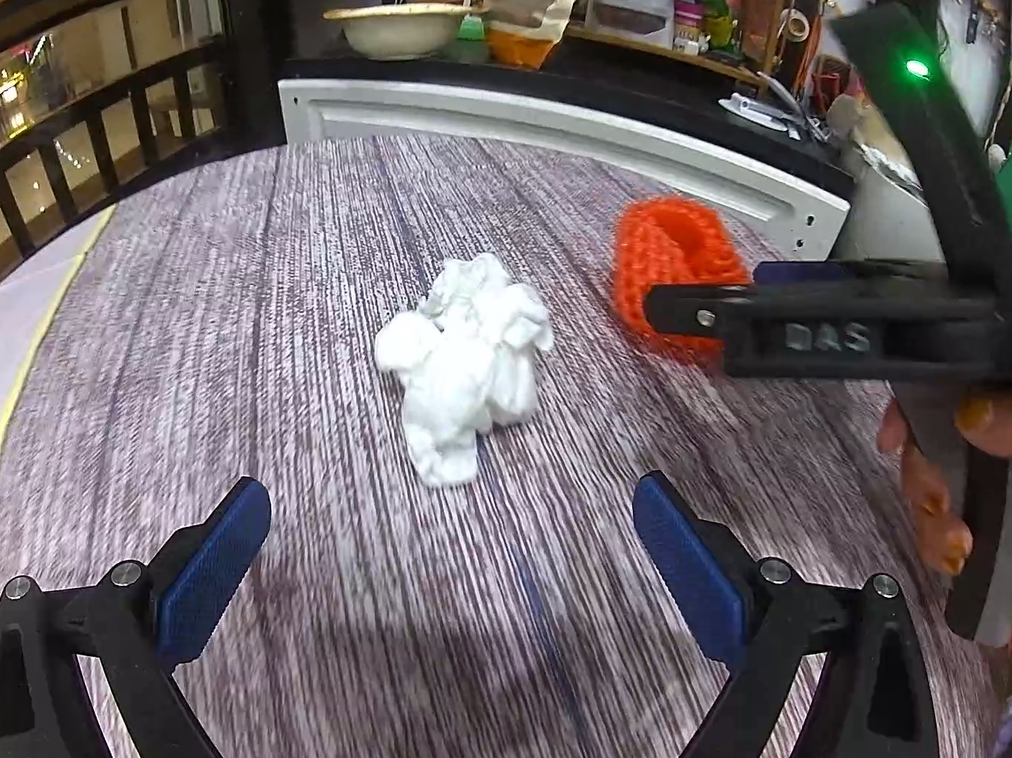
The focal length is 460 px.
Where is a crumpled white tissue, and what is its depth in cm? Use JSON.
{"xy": [469, 364], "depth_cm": 14.8}
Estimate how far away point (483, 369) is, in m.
0.148
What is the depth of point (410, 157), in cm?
33.9
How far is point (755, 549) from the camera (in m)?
0.127
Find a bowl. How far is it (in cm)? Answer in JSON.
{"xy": [399, 28], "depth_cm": 45.6}
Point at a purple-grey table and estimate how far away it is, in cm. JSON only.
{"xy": [229, 298], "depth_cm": 22.0}
